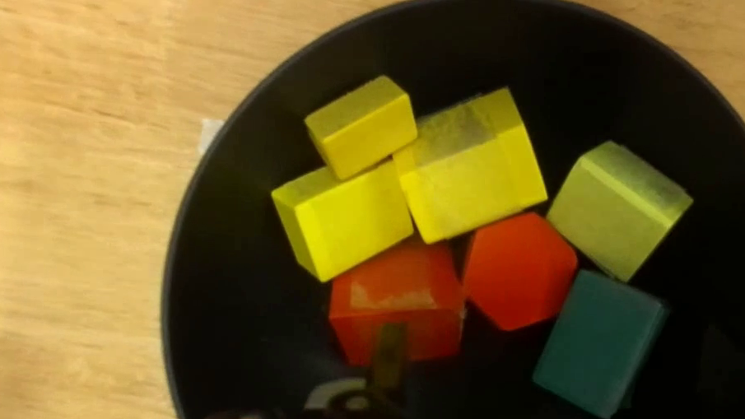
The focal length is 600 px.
<question>In this image, is the six-sided red block seen at <520, 272> narrower than 6.8cm?
A) No
B) Yes</question>
<answer>B</answer>
<question>Checking: how far is the pale yellow block seen at <618, 212> from the large yellow block seen at <469, 165>?
A) 4.9cm
B) 7.4cm</question>
<answer>A</answer>
<question>Estimate the dark green block seen at <601, 344>'s real width, not how big it looks in the image.
A) 3.0cm
B) 1.6cm</question>
<answer>A</answer>
<question>Planning a pinch grasp on the pale yellow block seen at <618, 212>: how wide is it?
A) 2.3cm
B) 5.3cm
C) 1.6cm
D) 3.5cm</question>
<answer>D</answer>
<question>Please check if the small yellow block seen at <362, 130>'s width goes beyond 1cm.
A) No
B) Yes</question>
<answer>B</answer>
<question>In this image, is the large yellow block seen at <469, 165> narrower than 2.3cm?
A) Yes
B) No</question>
<answer>B</answer>
